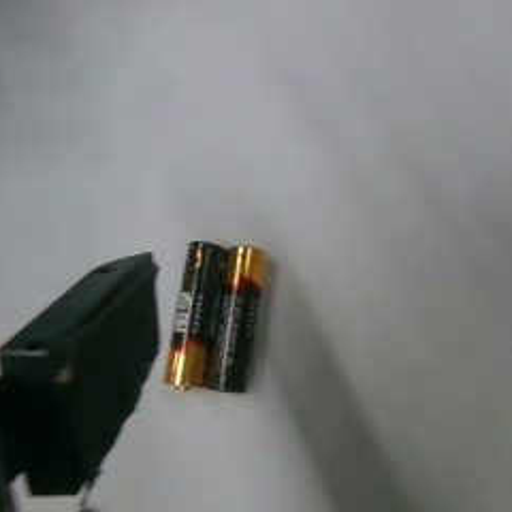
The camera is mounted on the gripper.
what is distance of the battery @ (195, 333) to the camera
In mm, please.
154 mm.
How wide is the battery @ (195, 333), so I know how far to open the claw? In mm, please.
14 mm.
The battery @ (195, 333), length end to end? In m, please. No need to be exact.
0.05 m.
